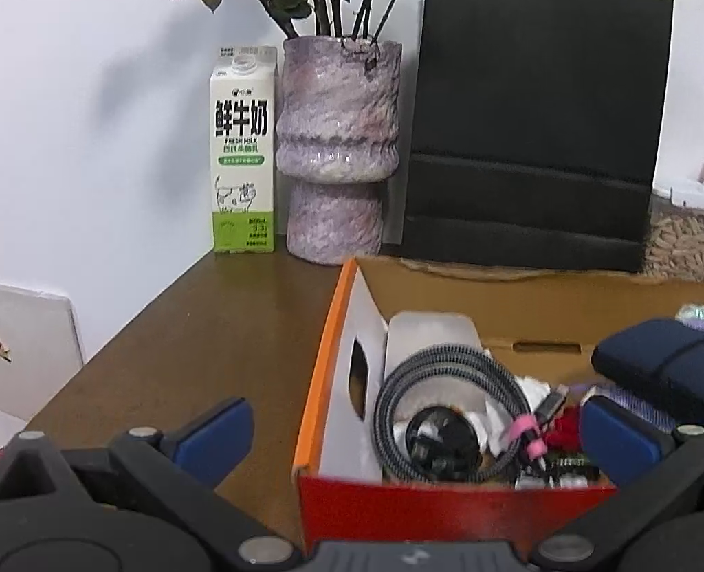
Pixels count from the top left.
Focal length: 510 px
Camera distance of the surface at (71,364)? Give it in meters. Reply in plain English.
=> The surface at (71,364) is at a depth of 0.865 m.
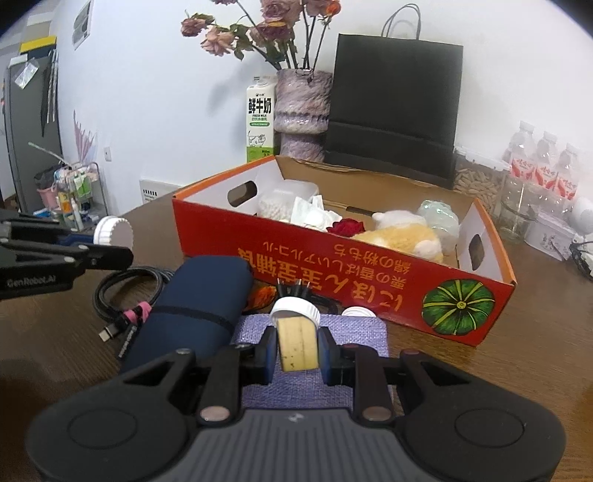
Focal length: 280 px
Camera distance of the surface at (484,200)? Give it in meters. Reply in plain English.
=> The surface at (484,200) is at a depth of 0.426 m.
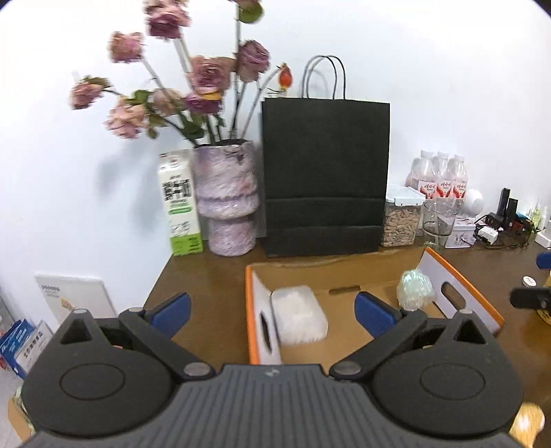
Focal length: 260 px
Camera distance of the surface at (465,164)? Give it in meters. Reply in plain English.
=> The surface at (465,164) is at a depth of 0.589 m.
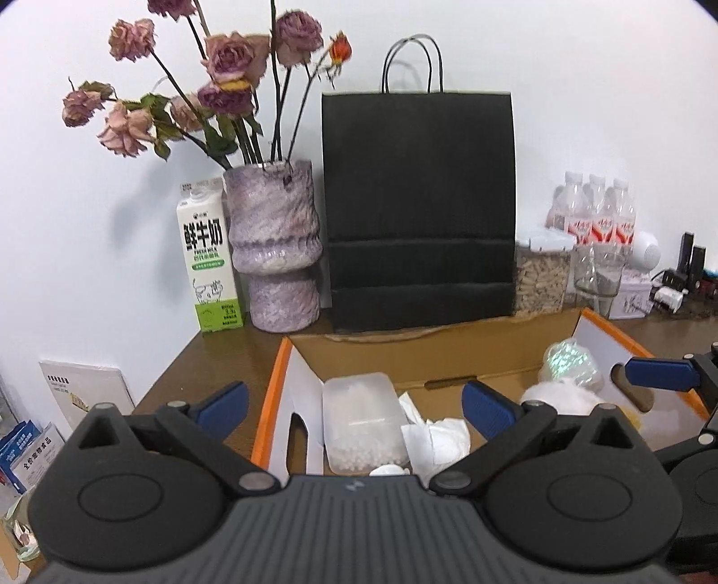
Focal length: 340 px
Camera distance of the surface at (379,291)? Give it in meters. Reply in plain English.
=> The surface at (379,291) is at a depth of 0.456 m.
